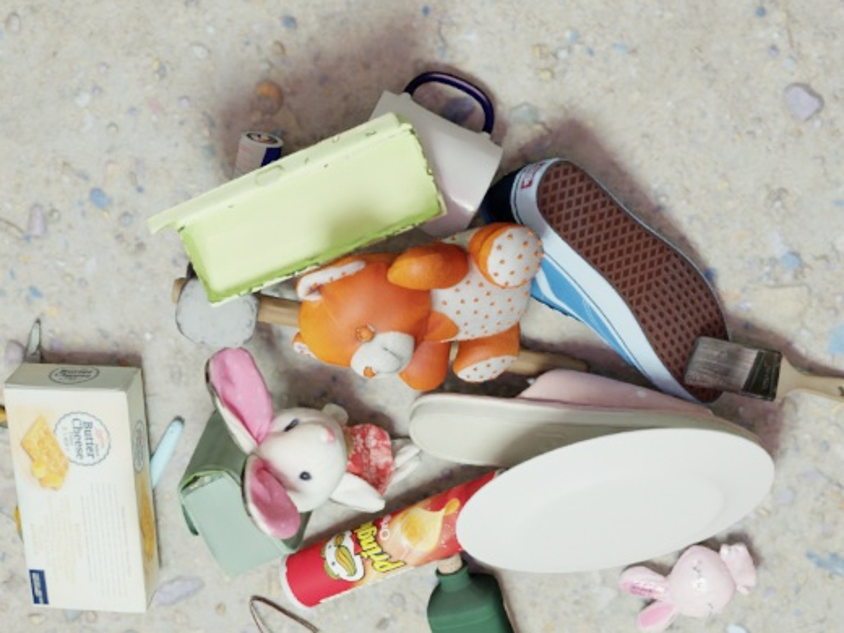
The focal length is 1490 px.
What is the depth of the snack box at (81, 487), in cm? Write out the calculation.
Opposite edges: (72, 363), (92, 611)
Physical span across the view ≈ 20.9 cm
Span in the image = √((92 − 72)² + (611 − 363)²) = 249 px
Distance = focal length × physical span ÷ span in the image = 1490 × 20.9 ÷ 249 = 125.1 cm
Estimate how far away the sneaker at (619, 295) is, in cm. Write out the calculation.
Opposite edges: (484, 199), (718, 395)
Physical span across the view ≈ 23.0 cm
Span in the image = √((718 − 484)² + (395 − 199)²) = 305 px
Distance = focal length × physical span ÷ span in the image = 1490 × 23.0 ÷ 305 = 112.4 cm
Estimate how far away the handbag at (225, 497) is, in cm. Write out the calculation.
Opposite edges: (197, 441), (292, 551)
Physical span across the view ≈ 11.8 cm
Span in the image = √((292 − 197)² + (551 − 441)²) = 145 px
Distance = focal length × physical span ÷ span in the image = 1490 × 11.8 ÷ 145 = 121.3 cm
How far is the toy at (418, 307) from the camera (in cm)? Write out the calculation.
Opposite edges: (295, 344), (530, 290)
Physical span across the view ≈ 17.2 cm
Span in the image = √((530 − 295)² + (344 − 290)²) = 241 px
Distance = focal length × physical span ÷ span in the image = 1490 × 17.2 ÷ 241 = 106.3 cm
